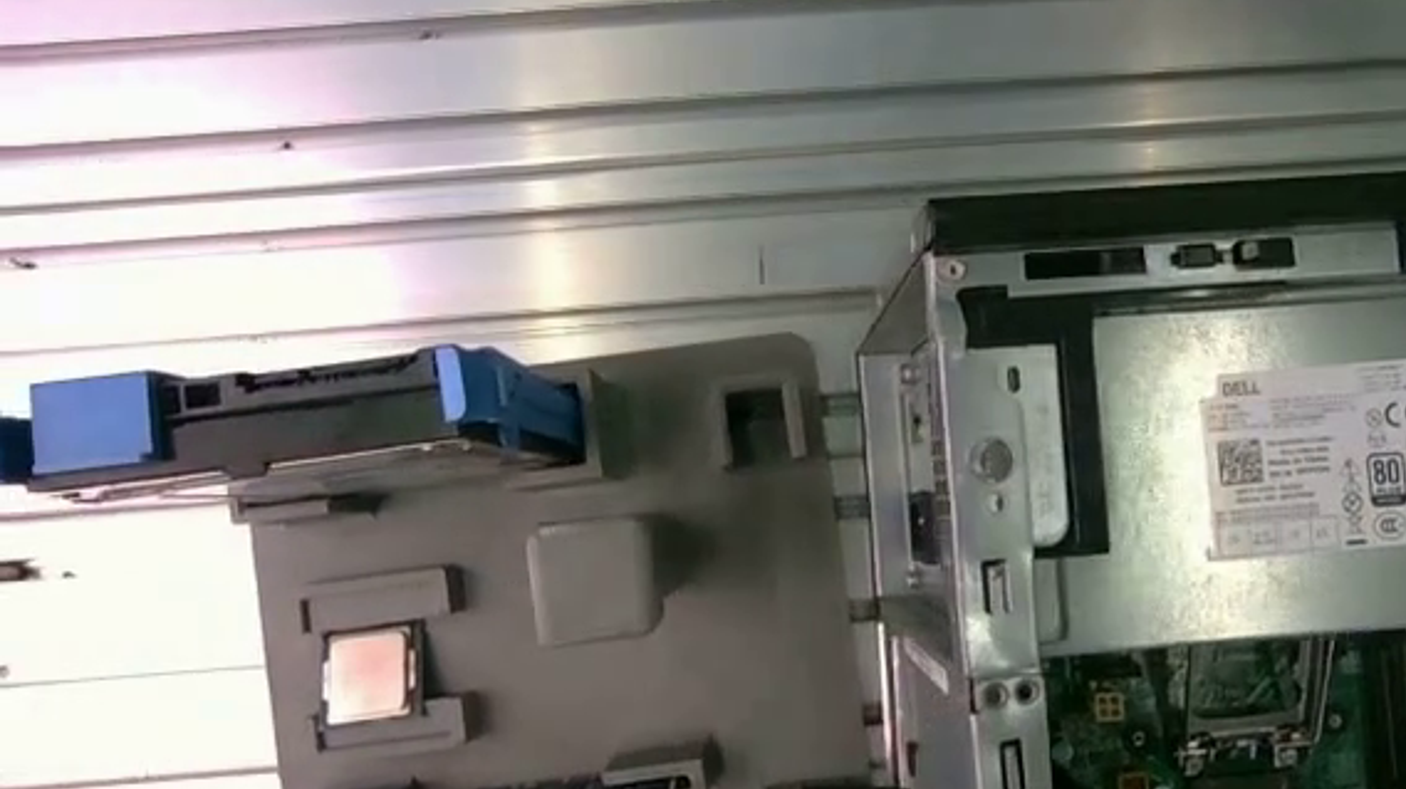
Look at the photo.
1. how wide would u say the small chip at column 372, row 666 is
3.4 cm
